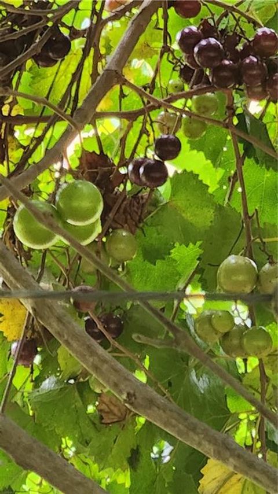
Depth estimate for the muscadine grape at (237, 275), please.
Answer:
0.664 m
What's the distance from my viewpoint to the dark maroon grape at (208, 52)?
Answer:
0.689 m
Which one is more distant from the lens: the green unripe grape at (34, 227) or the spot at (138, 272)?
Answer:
the spot at (138, 272)
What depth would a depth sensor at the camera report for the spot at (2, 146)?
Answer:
0.732 m
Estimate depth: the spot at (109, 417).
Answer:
0.784 m
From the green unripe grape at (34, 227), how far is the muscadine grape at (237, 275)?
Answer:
0.134 m
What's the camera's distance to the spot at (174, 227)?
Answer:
0.781 m
